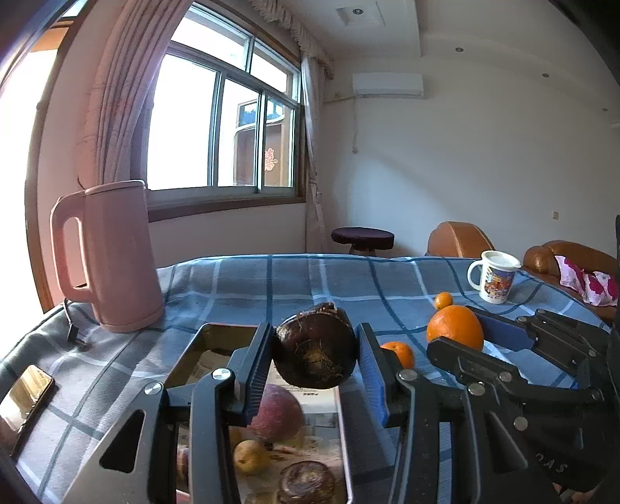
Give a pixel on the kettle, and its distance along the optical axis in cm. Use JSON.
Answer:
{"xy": [116, 256], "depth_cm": 26.4}

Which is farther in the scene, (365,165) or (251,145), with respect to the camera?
(365,165)

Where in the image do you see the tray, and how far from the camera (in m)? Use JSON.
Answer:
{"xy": [217, 341], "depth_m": 0.264}

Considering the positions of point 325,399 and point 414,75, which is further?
point 414,75

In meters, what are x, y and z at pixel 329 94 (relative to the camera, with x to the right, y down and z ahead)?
(0.202, -2.068, 2.301)

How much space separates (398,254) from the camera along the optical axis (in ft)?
8.418

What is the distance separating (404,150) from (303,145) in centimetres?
109.0

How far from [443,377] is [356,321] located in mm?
158

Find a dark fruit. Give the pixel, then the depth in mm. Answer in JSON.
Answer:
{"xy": [315, 347], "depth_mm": 103}

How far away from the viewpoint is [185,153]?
115.9 cm

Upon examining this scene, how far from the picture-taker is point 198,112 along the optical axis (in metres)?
1.141

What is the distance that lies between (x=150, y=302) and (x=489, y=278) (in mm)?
647

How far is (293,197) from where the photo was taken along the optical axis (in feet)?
7.455

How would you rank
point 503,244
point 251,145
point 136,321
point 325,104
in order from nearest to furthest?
1. point 136,321
2. point 251,145
3. point 503,244
4. point 325,104

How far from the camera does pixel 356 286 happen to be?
0.444 metres

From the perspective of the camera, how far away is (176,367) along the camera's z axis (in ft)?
0.590

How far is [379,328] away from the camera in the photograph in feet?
1.112

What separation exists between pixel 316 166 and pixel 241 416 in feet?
8.514

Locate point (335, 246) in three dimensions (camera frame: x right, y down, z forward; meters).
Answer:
(0.259, -0.230, 2.664)

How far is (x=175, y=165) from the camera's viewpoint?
1.116 m
